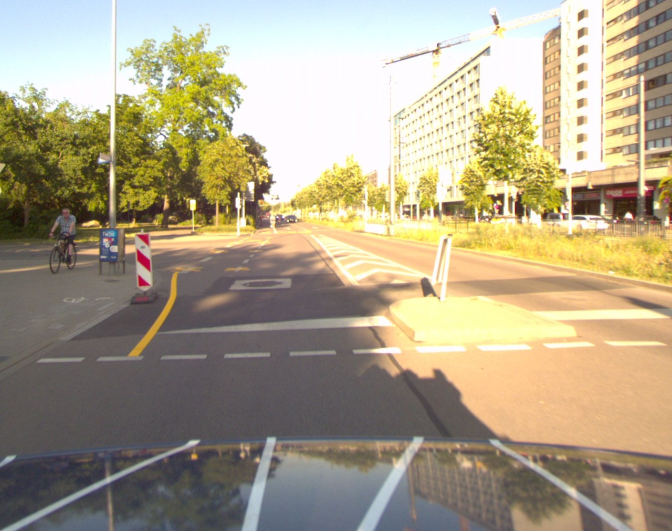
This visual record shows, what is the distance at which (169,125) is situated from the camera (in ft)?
141

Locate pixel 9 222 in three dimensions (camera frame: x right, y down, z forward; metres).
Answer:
(-23.05, -2.88, 27.23)

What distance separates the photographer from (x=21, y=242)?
26.9 metres

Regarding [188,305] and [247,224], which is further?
[247,224]

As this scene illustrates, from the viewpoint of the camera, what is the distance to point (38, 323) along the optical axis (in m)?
6.50

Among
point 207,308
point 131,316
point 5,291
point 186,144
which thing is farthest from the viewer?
point 186,144

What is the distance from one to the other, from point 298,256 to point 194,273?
18.1 feet

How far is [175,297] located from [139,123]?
38433mm

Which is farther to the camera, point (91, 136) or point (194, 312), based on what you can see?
point (91, 136)

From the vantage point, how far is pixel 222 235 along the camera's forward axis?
3395 cm

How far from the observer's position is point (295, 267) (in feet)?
45.2

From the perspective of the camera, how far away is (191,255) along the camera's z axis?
682 inches

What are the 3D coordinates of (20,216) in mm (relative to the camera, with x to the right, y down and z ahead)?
(-23224, -3488, 28475)

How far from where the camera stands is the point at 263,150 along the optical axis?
2524 inches

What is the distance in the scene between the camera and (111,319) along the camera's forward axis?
23.3ft

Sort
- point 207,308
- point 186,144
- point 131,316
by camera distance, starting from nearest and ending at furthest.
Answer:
point 131,316, point 207,308, point 186,144

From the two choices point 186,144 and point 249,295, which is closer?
point 249,295

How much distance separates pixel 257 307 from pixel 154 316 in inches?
70.4

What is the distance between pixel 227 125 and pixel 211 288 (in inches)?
1619

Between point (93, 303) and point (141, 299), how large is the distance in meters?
0.92

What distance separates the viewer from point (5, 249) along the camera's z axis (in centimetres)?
2068

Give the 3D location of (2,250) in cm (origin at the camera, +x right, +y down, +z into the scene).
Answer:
(-1771, -73, 2057)

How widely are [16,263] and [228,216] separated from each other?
29.5 m
